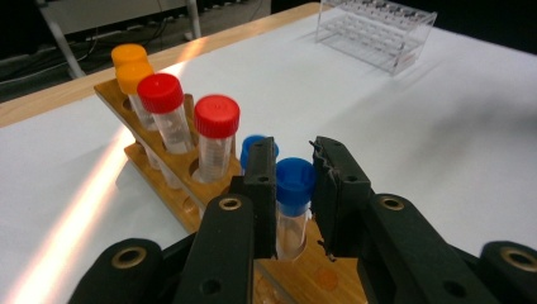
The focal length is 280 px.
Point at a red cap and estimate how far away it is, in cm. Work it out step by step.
Location: (217, 110)
Edge pixels: (194, 116), (238, 116)
Size in pixels = 238 - 194 = 44 px
Actual size ≈ 2.0 cm
Depth = focal length · actual size / size in pixels = 280 · 2.0 / 44 = 12.7 cm
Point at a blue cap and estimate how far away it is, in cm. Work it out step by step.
Location: (295, 171)
Edge pixels: (295, 158), (295, 215)
Size in pixels = 215 - 158 = 57 px
Actual size ≈ 2.1 cm
Depth = focal length · actual size / size in pixels = 280 · 2.1 / 57 = 10.3 cm
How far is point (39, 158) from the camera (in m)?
0.278
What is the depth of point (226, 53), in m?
0.449
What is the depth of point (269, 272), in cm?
11.9
